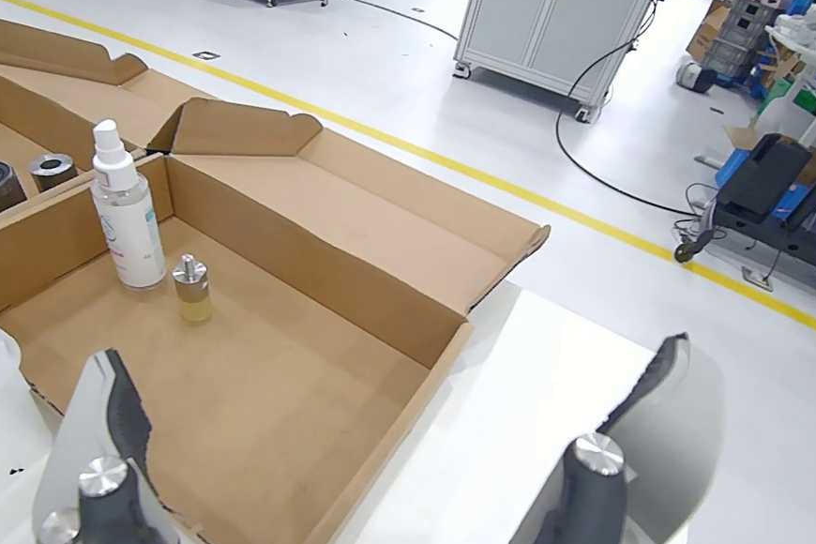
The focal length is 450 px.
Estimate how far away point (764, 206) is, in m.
1.571
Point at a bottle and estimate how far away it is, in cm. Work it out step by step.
Location: (126, 218)
Opposite edges: (99, 122), (149, 288)
Size in the image = sqrt((149 - 99)^2 + (288 - 122)^2) = 173 px
Physical size: about 13.9 cm
Distance = focal length * physical size / size in the image = 450 * 13.9 / 173 = 36.2 cm
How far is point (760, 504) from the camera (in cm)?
101.6
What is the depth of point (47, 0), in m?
2.723
